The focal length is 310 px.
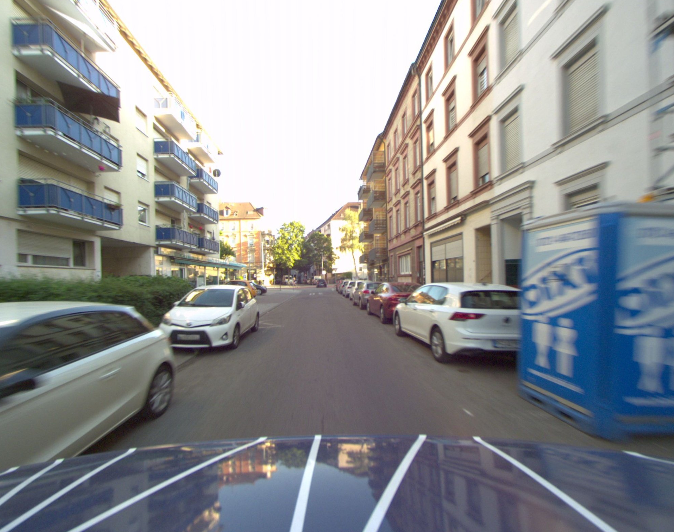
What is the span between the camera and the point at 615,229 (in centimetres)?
300

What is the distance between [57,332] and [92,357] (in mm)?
948

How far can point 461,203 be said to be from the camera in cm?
1441

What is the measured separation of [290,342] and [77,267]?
11.7 m

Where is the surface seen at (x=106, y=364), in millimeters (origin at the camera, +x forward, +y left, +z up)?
(2773, 2213, -943)

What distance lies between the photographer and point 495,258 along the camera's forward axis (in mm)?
11636

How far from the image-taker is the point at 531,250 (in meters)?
3.88

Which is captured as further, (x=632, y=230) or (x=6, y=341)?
(x=632, y=230)

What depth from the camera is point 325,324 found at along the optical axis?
11.3 metres

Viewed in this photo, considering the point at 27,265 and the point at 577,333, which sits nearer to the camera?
the point at 577,333

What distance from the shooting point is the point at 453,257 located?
607 inches

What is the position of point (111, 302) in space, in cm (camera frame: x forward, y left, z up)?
(767, 592, -94)

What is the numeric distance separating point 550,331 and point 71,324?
4.89 meters

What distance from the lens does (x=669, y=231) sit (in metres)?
3.01

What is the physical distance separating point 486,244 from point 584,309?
426 inches

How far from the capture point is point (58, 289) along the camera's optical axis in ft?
23.0

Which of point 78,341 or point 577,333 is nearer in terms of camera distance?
point 78,341

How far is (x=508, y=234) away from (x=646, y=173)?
16.5 ft

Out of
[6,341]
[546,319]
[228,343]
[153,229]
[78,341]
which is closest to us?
[6,341]

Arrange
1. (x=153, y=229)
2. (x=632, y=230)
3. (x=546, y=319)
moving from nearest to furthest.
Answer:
(x=632, y=230) < (x=546, y=319) < (x=153, y=229)

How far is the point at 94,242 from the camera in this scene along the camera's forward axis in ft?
45.2

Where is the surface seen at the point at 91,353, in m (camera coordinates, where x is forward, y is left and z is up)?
(3.18, 2.71, -0.96)

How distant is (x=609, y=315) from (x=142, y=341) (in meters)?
4.82
